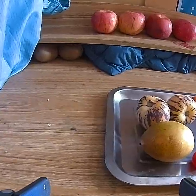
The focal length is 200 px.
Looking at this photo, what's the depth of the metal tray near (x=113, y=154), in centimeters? 23.9 cm
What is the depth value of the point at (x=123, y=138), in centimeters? 28.0 cm
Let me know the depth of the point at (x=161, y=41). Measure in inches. 17.9 in
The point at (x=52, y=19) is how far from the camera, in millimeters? 504 mm
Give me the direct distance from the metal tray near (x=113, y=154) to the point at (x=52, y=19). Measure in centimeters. 41.0 cm
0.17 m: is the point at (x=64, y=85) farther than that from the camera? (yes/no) Yes
